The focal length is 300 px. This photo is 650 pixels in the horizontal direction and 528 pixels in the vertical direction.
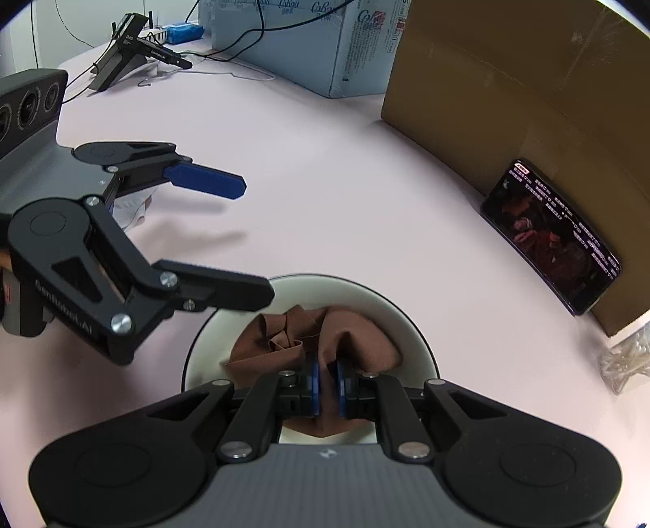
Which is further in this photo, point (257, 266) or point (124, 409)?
point (257, 266)

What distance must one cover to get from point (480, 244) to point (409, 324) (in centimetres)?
19.6

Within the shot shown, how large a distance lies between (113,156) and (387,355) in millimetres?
202

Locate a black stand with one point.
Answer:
(122, 53)

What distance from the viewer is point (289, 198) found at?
0.273 m

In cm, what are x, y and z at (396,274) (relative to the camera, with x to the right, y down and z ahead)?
(5.8, -1.0, 24.4)

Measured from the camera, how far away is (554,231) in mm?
256

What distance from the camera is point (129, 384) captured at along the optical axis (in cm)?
16.1

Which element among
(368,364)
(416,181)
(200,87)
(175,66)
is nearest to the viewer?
(368,364)

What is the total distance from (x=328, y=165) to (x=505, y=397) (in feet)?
0.930

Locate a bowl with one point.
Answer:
(423, 341)

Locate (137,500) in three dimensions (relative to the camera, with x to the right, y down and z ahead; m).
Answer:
(-0.033, 0.037, 0.035)

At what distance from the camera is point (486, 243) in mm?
288

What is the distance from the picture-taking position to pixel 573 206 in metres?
0.234

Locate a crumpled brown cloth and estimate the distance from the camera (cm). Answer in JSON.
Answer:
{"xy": [284, 337], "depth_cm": 15.0}

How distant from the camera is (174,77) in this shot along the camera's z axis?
16.96 inches

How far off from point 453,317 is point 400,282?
52 millimetres

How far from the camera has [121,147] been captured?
157 mm

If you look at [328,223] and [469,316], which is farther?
[328,223]

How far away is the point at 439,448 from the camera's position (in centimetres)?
6.9
